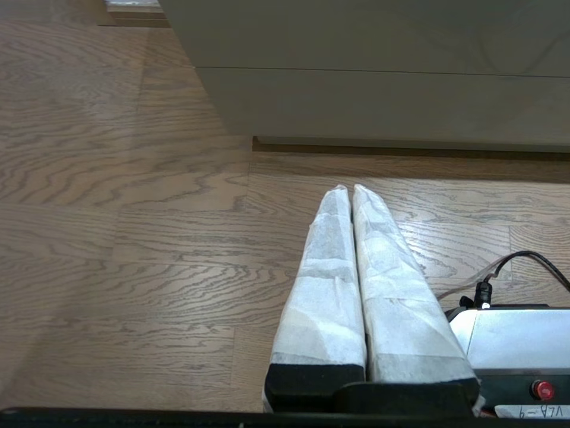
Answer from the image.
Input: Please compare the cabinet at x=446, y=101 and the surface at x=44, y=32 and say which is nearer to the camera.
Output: the cabinet at x=446, y=101
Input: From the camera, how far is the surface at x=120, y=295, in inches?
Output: 36 inches
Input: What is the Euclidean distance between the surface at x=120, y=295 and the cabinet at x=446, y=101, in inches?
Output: 32 inches
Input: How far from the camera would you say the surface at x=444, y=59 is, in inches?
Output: 23 inches
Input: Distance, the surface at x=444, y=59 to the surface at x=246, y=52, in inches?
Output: 12 inches
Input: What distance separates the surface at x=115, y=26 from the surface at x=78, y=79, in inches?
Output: 7 inches
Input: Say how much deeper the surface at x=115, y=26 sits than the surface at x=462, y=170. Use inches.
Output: 7 inches
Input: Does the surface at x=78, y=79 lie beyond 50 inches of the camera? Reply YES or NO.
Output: NO
